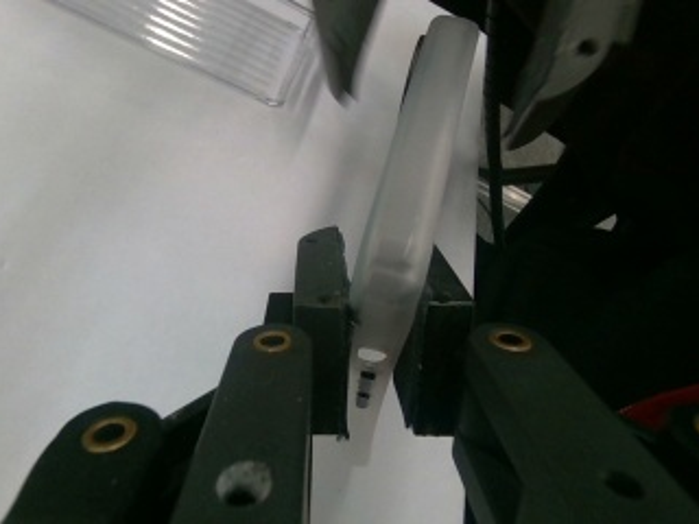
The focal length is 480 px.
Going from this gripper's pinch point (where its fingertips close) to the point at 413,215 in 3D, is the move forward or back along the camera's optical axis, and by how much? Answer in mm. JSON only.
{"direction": "back", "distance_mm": 27}

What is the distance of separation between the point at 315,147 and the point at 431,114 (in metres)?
0.23

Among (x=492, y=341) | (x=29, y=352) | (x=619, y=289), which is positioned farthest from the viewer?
(x=619, y=289)

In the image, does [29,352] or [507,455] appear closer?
[507,455]

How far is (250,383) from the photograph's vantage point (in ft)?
0.21

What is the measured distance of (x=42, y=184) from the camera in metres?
0.22

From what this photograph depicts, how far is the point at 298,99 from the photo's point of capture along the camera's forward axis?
32.8cm

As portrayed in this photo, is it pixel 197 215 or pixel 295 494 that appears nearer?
pixel 295 494

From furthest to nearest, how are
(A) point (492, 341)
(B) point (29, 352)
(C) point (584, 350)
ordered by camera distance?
1. (C) point (584, 350)
2. (B) point (29, 352)
3. (A) point (492, 341)

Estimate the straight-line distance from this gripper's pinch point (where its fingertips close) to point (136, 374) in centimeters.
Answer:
14.0

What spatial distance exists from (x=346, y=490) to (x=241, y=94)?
24.3 cm

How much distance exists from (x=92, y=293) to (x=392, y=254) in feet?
0.59

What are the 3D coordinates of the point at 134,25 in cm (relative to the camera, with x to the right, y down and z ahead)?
(-13.7, -15.1, 29.1)

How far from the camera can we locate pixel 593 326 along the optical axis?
303 mm

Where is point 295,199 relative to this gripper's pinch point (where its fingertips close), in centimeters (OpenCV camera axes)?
(-3.4, -4.0, 17.5)

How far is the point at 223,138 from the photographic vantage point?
284 mm

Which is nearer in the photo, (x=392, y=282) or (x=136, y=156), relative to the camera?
(x=392, y=282)

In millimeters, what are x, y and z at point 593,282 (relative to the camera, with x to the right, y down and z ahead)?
(160, 14, 326)

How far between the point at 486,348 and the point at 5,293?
8.17 inches

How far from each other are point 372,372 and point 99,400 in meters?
0.15

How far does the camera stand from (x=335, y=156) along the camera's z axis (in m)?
0.32

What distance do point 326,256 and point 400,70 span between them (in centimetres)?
34.1

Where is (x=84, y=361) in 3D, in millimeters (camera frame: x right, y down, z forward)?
(-115, 43, 195)

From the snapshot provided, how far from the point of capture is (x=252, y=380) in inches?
2.51

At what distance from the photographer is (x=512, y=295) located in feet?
1.07

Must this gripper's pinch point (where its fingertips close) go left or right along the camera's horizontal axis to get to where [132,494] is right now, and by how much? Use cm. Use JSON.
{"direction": "left", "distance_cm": 2.4}

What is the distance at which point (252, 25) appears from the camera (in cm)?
34.0
